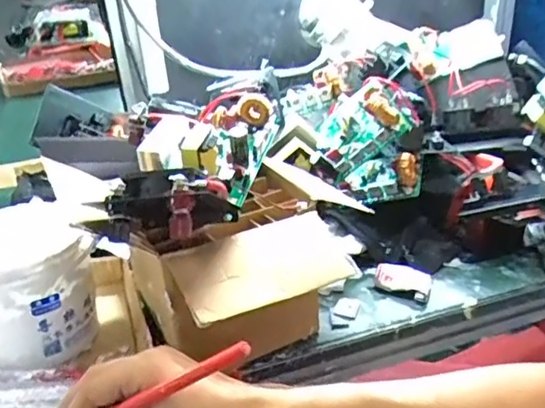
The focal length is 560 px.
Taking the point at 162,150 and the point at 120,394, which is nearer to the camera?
the point at 120,394

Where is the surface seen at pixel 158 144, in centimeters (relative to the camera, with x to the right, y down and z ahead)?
(-11.4, -6.0, 56.9)

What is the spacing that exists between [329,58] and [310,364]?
0.706m

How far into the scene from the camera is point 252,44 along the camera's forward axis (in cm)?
105.1

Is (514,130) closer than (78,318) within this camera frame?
No

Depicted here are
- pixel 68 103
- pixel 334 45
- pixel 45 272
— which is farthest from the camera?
pixel 334 45

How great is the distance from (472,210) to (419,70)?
260 mm

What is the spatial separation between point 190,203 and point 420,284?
30.3 centimetres

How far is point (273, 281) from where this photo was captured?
429 millimetres

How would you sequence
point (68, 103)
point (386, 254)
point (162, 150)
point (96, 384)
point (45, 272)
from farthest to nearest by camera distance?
point (68, 103)
point (386, 254)
point (162, 150)
point (45, 272)
point (96, 384)

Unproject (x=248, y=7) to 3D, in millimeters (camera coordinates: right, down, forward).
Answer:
(-43, -360, 1034)

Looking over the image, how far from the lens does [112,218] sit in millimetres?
409

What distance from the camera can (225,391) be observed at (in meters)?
0.367

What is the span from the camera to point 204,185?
0.414 m

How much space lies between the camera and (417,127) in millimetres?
667

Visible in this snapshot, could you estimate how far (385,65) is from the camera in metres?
0.804

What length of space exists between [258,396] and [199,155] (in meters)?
0.227

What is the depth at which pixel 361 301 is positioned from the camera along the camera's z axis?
1.937ft

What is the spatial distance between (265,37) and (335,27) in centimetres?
13.3

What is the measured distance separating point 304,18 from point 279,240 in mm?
750

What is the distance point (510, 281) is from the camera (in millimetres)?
595

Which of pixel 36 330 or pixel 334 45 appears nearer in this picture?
pixel 36 330

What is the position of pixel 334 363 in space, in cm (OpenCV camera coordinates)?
(6.2, 16.0, 55.9)
